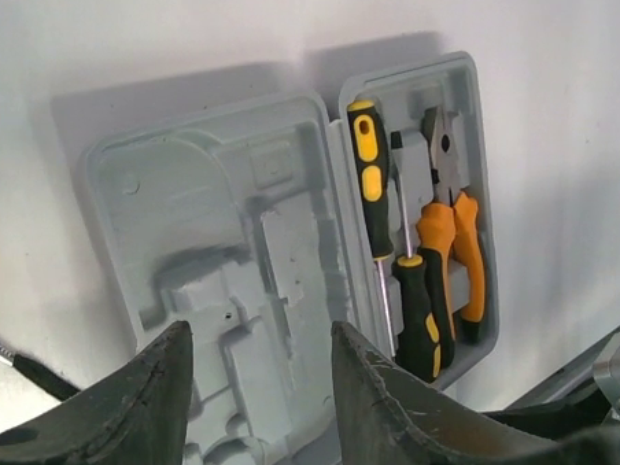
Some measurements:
camera depth of point (44, 107) (centimeters): 19.6
Distance (point (44, 107), point (255, 183)) (centimeters): 9.8
how much farther point (301, 351) is than point (383, 397) (centimeters): 18.8
depth at point (255, 183) (centimeters): 25.6
point (19, 163) depth (from camera) (centimeters): 19.1
camera-to-point (384, 154) distance (centimeters): 28.0
point (176, 67) camera distance (centimeters): 23.1
Euclidean point (301, 351)–point (383, 397) (centimeters): 19.2
